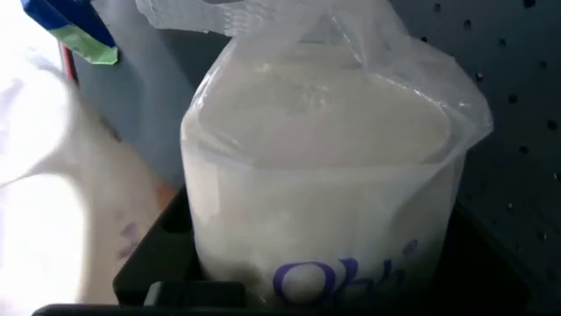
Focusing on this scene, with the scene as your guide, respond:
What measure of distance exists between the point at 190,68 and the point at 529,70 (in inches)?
14.12

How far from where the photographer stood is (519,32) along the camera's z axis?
17.0cm

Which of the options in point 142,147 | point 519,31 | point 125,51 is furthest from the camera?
point 125,51

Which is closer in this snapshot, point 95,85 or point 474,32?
point 474,32

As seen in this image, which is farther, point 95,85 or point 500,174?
point 95,85

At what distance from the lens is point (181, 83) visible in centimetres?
37.9

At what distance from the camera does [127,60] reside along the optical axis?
41.8 centimetres

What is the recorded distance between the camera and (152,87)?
0.381 metres

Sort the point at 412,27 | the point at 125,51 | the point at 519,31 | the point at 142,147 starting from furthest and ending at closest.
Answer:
1. the point at 125,51
2. the point at 142,147
3. the point at 412,27
4. the point at 519,31

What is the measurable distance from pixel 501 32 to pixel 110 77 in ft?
1.433

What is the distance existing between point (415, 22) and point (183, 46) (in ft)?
1.066

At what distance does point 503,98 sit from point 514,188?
0.211ft

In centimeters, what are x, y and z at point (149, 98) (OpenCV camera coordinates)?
(-16.8, -7.6, 36.8)

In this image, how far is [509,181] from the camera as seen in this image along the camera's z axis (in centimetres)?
20.3

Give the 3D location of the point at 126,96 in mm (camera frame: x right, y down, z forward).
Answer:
(-201, -80, 374)

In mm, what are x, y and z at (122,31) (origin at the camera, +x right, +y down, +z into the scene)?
(-256, -206, 462)

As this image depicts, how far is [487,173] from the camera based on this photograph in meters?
0.214

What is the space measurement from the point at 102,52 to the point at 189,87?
0.173 metres

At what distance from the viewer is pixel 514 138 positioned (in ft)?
0.627

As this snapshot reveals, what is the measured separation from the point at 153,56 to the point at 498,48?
40.8cm

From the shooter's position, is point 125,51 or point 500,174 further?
point 125,51

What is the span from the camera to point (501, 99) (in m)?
0.190

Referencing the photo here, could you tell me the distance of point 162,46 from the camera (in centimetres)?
42.9
